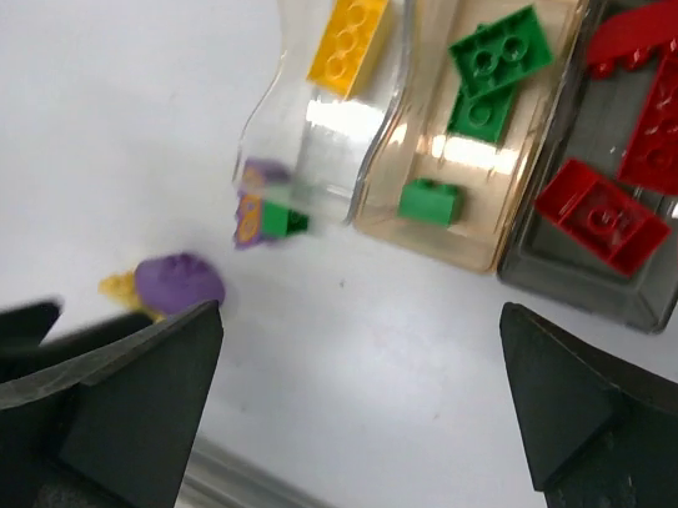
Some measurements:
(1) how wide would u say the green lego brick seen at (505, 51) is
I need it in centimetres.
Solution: 4.6 cm
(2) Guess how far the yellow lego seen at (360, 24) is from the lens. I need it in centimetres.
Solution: 28.8 cm
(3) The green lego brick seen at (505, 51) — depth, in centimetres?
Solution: 25.4 cm
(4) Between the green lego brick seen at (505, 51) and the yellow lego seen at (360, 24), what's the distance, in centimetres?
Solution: 8.9 cm
